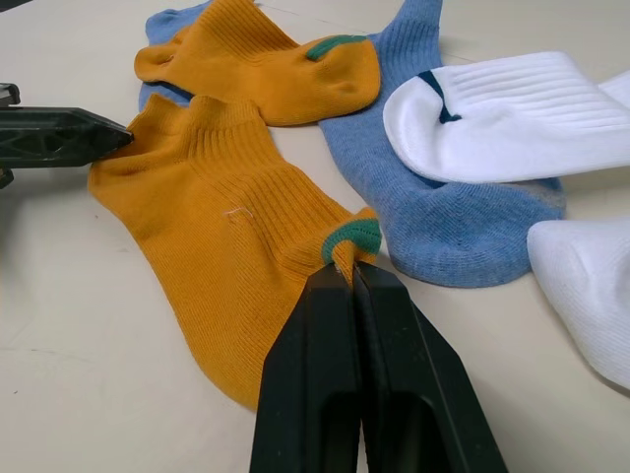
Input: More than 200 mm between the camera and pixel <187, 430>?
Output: Nope.
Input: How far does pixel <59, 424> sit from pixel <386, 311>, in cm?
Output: Roughly 11.0 cm in a straight line.
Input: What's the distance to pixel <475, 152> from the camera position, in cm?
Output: Maybe 15.1 cm.
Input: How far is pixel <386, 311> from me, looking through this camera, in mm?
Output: 70 mm from the camera.
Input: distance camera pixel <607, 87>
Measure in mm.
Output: The camera is 178 mm from pixel <607, 87>.
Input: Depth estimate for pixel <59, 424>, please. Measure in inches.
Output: The depth is 4.6 in.
